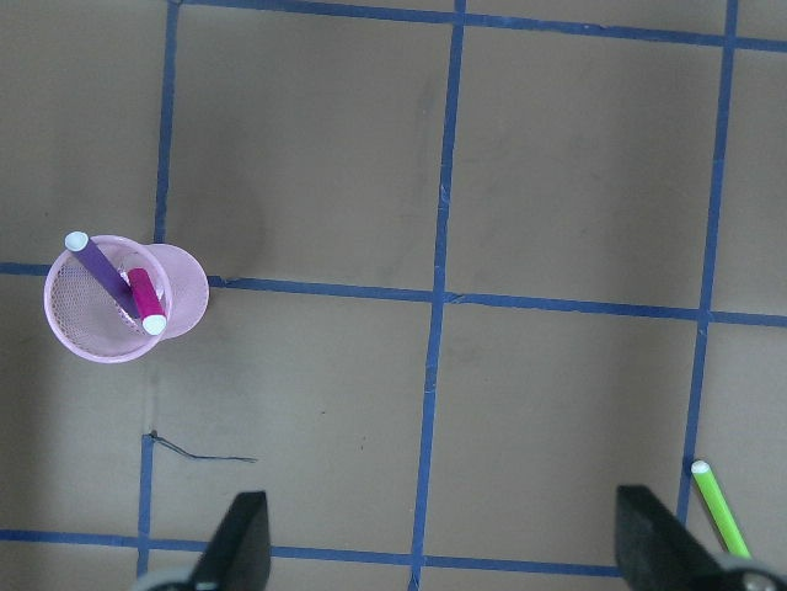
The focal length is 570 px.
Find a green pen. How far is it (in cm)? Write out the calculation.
Position in the image: (708, 486)
Endpoints: (696, 460), (740, 555)
Span in the image = sqrt((740 - 696)**2 + (555 - 460)**2) = 105 px
True span ~ 9.6 cm
Distance from the camera = focal length * true span / span in the image = 570 * 9.6 / 105 = 52.1 cm
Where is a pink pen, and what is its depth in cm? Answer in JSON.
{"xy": [154, 320], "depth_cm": 38.3}
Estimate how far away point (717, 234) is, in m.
0.504
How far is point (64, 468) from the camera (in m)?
0.508
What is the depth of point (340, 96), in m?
0.492
